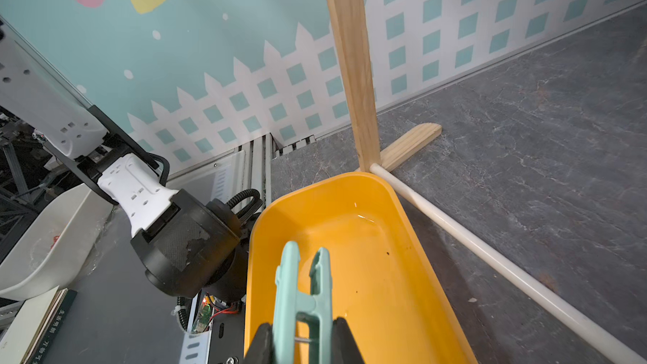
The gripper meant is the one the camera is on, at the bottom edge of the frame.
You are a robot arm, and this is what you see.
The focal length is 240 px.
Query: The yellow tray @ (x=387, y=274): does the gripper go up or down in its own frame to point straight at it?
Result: Down
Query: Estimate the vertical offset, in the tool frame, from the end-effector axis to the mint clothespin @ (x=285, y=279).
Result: Up: 2.3 cm
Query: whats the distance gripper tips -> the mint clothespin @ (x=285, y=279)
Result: About 2.5 cm
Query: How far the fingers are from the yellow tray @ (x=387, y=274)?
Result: About 19.1 cm
